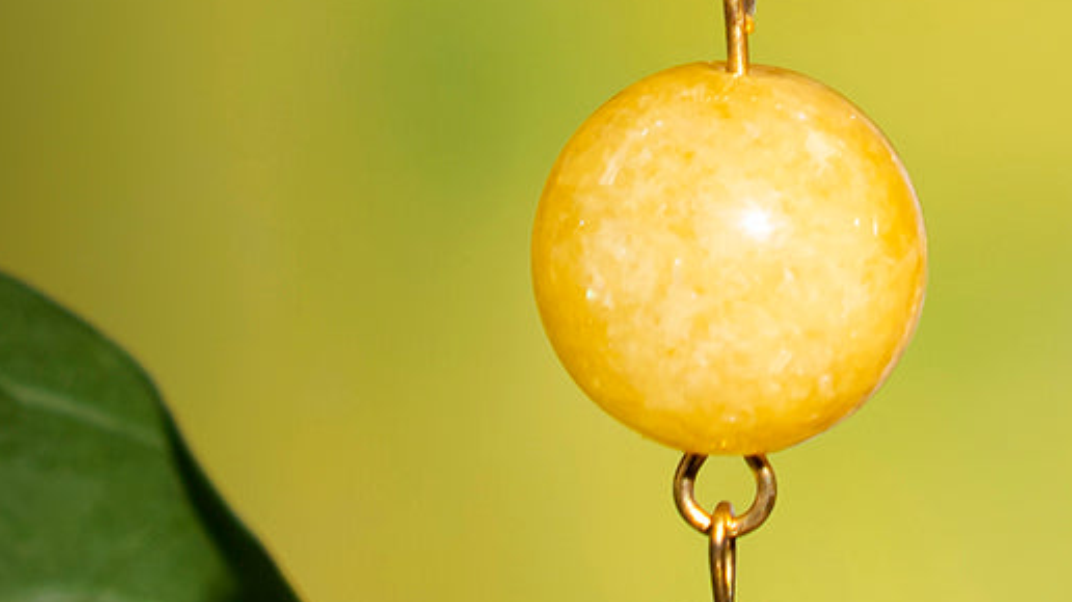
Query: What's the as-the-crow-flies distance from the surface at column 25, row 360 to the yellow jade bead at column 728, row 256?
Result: 3.0 centimeters
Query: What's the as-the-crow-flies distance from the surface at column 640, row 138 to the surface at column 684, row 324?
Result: 0.6 centimeters
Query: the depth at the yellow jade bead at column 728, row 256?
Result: 10.4 centimeters
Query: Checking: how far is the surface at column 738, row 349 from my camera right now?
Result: 10.4 centimeters
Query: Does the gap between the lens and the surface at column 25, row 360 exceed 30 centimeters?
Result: No
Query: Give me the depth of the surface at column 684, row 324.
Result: 10.4 centimeters
